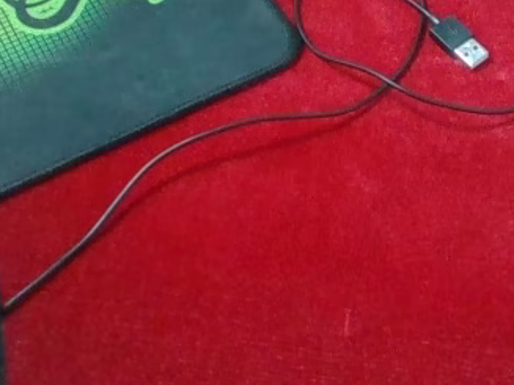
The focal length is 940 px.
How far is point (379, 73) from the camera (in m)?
0.46
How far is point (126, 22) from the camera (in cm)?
48.3
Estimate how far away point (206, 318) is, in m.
0.38
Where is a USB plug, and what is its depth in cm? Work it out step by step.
Pixel: (451, 35)
Edge pixels: (439, 22), (480, 63)
Span in pixels = sqrt((480 - 439)**2 + (63 - 22)**2) = 58 px
Physical span ~ 3.0 cm
Distance from the camera = focal length * physical span / span in pixels = 940 * 3.0 / 58 = 48.6 cm
